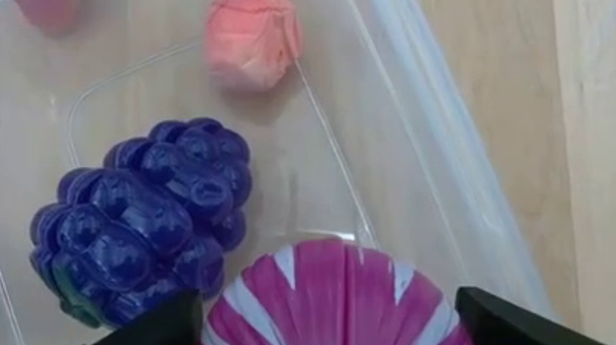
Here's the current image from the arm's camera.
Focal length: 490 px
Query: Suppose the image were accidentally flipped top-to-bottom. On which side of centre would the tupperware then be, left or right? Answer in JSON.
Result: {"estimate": "left"}
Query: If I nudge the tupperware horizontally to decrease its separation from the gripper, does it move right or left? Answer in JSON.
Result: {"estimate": "right"}
